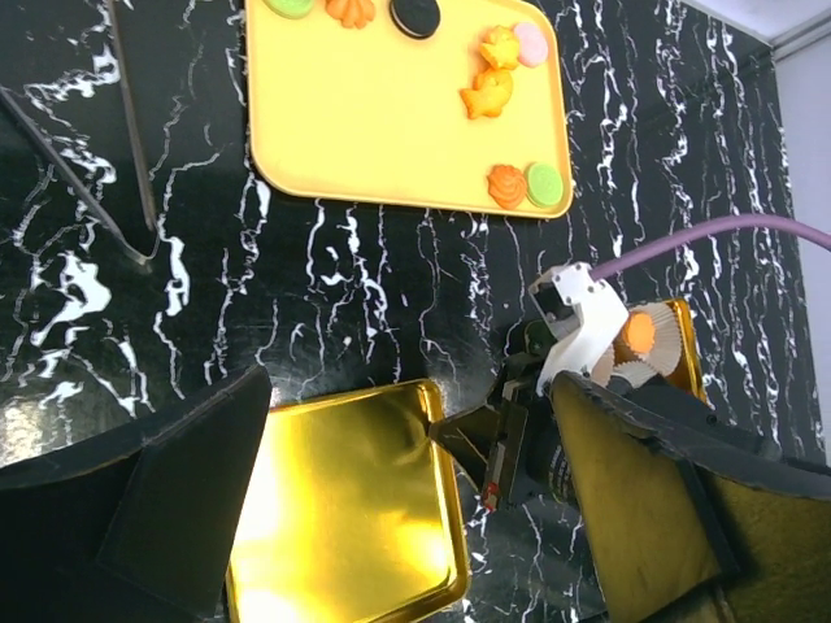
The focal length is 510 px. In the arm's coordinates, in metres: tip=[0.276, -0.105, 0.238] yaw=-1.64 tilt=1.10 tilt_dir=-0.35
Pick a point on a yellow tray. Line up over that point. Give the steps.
Yellow tray: pixel (359, 120)
Where the gripper would land: (256, 390)
Error right in the image: about 0.066 m
Error up in the image: about 0.218 m
Image right, in the arm's axes = (cos(yaw), sin(yaw)) = (cos(-1.64), sin(-1.64)) = (-0.069, -0.998)
Image up, in the arm's axes = (-sin(yaw), cos(yaw)) = (0.998, -0.069)
Move = error right * image right + error up * image up = 0.066 * (-0.069, -0.998) + 0.218 * (0.998, -0.069) = (0.213, -0.081) m
Target = tip + move = (0.276, -0.105) + (0.213, -0.081) = (0.489, -0.186) m
Distance to move = sqrt(0.213^2 + (-0.081)^2) = 0.228 m
Lined up already (within 0.02 m)? 0.228 >= 0.02, so no
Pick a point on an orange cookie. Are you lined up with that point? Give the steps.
Orange cookie: pixel (507, 181)
Where the gripper would land: (256, 390)
Error right in the image: about 0.206 m
Error up in the image: about 0.192 m
Image right, in the arm's axes = (cos(yaw), sin(yaw)) = (cos(-1.64), sin(-1.64)) = (-0.069, -0.998)
Image up, in the arm's axes = (-sin(yaw), cos(yaw)) = (0.998, -0.069)
Move = error right * image right + error up * image up = 0.206 * (-0.069, -0.998) + 0.192 * (0.998, -0.069) = (0.177, -0.219) m
Target = tip + move = (0.276, -0.105) + (0.177, -0.219) = (0.453, -0.324) m
Distance to move = sqrt(0.177^2 + (-0.219)^2) = 0.282 m
Lined up (within 0.02 m)? 0.282 >= 0.02, so no
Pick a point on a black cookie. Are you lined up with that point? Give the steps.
Black cookie: pixel (417, 25)
Where the gripper would land: (256, 390)
Error right in the image: about 0.113 m
Error up in the image: about 0.315 m
Image right, in the arm's axes = (cos(yaw), sin(yaw)) = (cos(-1.64), sin(-1.64)) = (-0.069, -0.998)
Image up, in the arm's axes = (-sin(yaw), cos(yaw)) = (0.998, -0.069)
Move = error right * image right + error up * image up = 0.113 * (-0.069, -0.998) + 0.315 * (0.998, -0.069) = (0.307, -0.135) m
Target = tip + move = (0.276, -0.105) + (0.307, -0.135) = (0.583, -0.240) m
Distance to move = sqrt(0.307^2 + (-0.135)^2) = 0.335 m
Lined up (within 0.02 m)? 0.335 >= 0.02, so no
